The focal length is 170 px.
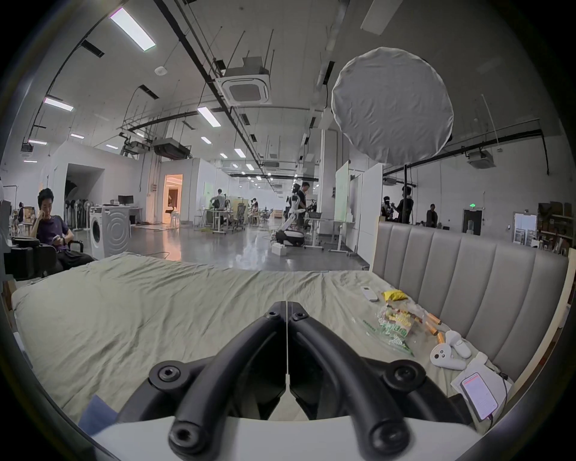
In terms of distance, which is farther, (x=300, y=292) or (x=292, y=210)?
(x=292, y=210)

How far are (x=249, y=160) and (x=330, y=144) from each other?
3790 mm

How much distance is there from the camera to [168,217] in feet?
21.008

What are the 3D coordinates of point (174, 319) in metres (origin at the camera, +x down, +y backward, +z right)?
(0.300, -0.439, -0.383)

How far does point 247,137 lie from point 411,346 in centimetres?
835.3

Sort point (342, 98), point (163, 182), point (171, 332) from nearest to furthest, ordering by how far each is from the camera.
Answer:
point (171, 332) < point (342, 98) < point (163, 182)

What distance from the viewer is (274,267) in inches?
101.33

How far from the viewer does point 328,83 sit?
3433 mm

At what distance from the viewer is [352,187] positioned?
403.4 cm

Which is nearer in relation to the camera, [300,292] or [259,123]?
[300,292]

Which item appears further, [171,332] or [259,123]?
[259,123]

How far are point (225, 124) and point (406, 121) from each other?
7.004 meters

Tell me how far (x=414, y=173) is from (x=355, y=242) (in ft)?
23.663

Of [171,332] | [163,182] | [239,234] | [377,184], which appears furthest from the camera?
[163,182]

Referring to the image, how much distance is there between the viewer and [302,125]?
251.87 inches

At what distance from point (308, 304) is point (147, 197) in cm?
799.1

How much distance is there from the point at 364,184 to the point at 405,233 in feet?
9.119

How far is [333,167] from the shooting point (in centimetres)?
588.2

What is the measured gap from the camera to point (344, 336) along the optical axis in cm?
45.3

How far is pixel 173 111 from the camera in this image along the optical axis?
420.2 centimetres

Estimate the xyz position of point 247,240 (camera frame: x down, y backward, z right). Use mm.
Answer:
(267, -4658, -1144)

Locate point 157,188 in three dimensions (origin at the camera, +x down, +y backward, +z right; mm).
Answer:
(-1932, -6080, -5953)

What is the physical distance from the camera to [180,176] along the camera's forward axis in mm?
6402
